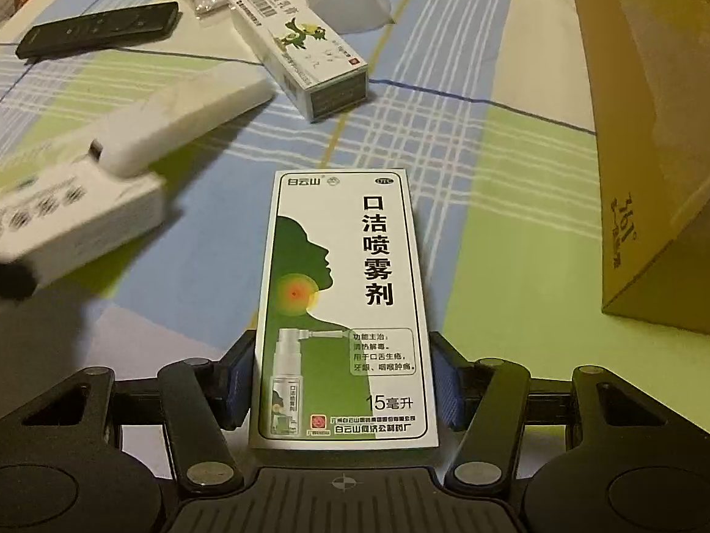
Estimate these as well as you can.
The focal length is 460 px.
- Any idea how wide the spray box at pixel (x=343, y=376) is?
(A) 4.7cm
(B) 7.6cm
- A
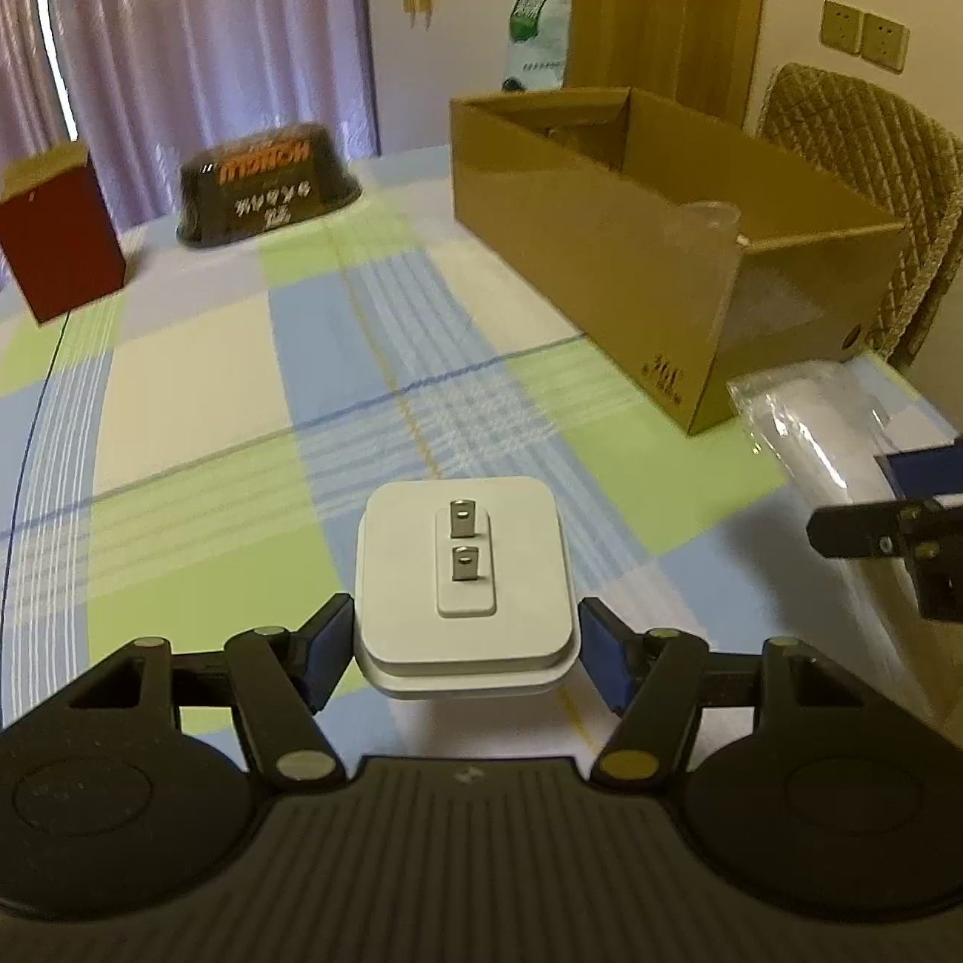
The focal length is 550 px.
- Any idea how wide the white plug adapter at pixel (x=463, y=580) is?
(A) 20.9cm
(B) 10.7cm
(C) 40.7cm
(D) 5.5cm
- D
